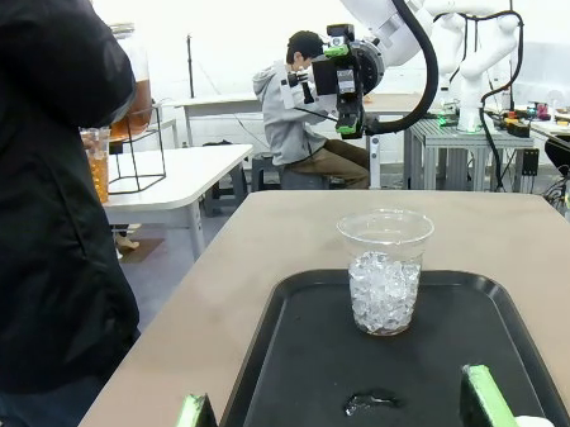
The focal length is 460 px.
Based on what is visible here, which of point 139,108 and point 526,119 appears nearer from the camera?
point 139,108

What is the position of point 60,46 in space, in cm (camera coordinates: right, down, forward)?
(-22.5, -16.8, 40.0)

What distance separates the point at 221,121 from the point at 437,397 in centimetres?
344.0

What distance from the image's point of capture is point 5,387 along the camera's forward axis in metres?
0.436

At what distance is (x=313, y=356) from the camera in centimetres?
41.2

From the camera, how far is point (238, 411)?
340 millimetres

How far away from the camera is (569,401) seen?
0.313 m

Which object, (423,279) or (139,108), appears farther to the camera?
(139,108)

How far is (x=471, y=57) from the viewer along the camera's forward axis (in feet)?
7.184

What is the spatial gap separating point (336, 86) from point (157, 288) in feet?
6.796

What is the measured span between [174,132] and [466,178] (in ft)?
7.341

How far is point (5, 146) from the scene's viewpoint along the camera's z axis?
1.327 feet

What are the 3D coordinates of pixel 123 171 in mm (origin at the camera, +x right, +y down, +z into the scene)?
(-426, -114, 1159)

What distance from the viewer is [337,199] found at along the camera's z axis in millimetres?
852

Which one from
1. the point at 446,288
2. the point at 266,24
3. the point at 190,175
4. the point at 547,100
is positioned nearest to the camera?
the point at 446,288

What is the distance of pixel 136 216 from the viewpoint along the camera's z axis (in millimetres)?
912

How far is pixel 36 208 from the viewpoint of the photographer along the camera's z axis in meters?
0.434

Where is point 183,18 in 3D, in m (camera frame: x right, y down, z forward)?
(-0.916, -1.720, 3.745)

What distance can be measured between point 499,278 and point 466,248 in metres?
0.094

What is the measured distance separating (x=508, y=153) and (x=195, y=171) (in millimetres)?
1909

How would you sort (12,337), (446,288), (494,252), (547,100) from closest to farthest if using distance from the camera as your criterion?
(12,337)
(446,288)
(494,252)
(547,100)

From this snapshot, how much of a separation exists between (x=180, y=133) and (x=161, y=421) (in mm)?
3520

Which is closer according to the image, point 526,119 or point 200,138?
point 526,119
